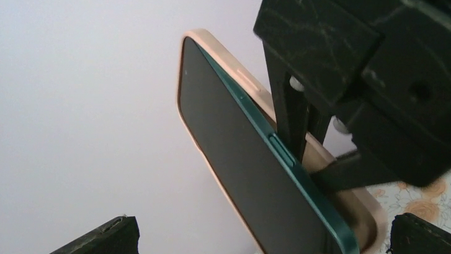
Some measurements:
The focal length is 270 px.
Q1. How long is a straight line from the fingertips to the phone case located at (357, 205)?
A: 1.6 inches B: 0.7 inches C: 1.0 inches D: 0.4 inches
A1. A

